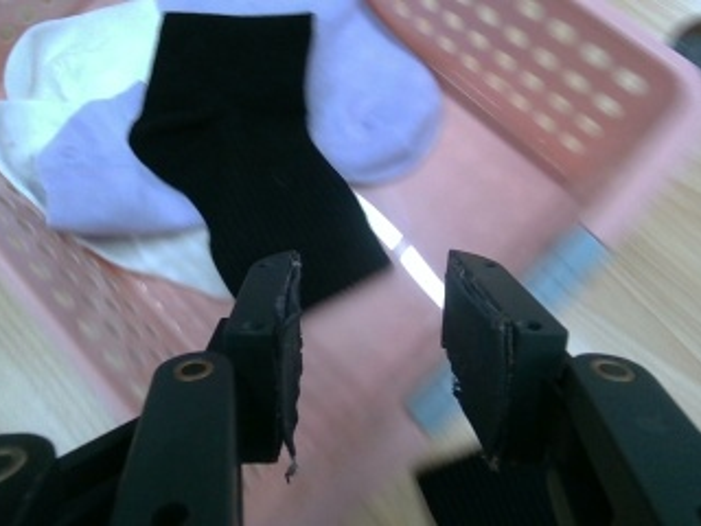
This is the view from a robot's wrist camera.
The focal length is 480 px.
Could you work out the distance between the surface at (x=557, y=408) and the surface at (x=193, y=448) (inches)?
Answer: 2.1 inches
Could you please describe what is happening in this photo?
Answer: A dark two-jawed gripper is held open above a pink plastic container with perforated sides. Inside it are white, lavender and black socks, with the black one lying on top. Part of another black item can be seen near the bottom edge of the photo.
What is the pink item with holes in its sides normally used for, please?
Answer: Holding and organising small items
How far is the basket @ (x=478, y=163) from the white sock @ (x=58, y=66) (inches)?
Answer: 9.2 inches
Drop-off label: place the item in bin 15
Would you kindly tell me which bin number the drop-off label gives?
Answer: Bin 15
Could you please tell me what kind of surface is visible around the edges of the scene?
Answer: A light wood-grain surface
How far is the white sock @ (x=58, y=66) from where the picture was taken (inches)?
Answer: 10.1 inches
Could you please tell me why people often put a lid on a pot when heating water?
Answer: A lid traps heat and steam, so the water boils faster.
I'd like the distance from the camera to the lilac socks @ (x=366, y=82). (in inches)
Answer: 9.7 inches
